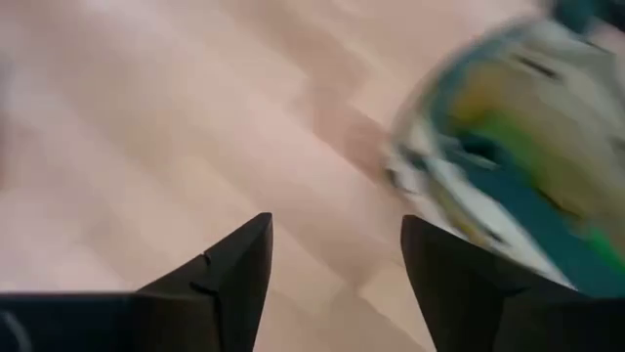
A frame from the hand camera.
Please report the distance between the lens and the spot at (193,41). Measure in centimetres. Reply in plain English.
The spot at (193,41) is at a depth of 34.3 centimetres.

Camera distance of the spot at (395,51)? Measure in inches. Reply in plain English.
The spot at (395,51) is at a depth of 13.2 inches.

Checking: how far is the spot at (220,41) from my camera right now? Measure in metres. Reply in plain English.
The estimated depth of the spot at (220,41) from the camera is 0.342 metres.

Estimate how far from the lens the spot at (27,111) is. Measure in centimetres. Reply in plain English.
From where the picture was taken, the spot at (27,111) is about 33.6 centimetres away.

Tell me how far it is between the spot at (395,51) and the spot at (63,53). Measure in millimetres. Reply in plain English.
The distance separating the spot at (395,51) and the spot at (63,53) is roughly 362 millimetres.

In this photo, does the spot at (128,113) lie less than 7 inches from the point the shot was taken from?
no

